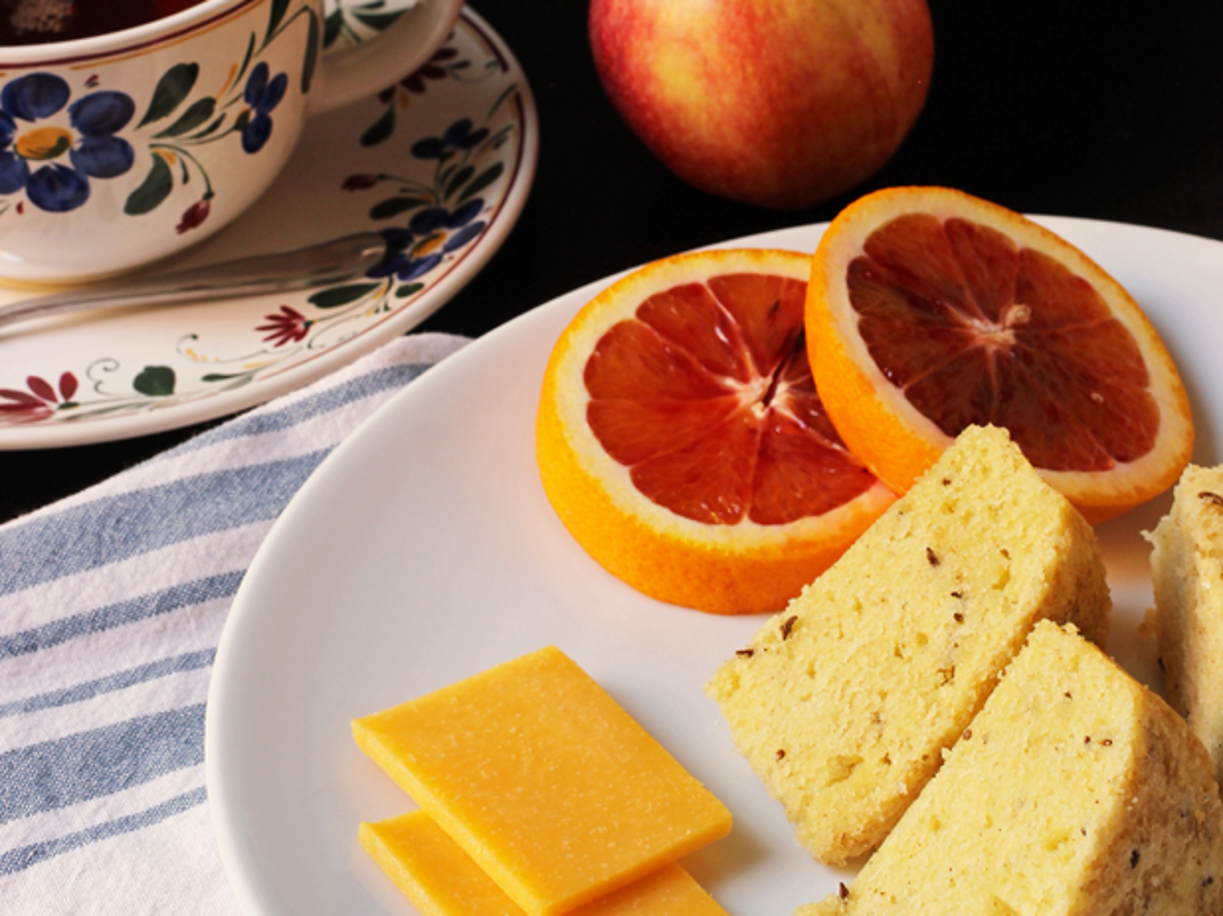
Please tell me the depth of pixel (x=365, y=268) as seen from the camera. Estimated at 57.6 cm.
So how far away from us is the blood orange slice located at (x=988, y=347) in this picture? It's about 52.1 cm away.
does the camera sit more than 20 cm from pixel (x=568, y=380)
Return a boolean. true
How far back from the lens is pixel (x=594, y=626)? I'd say 49.8 cm.
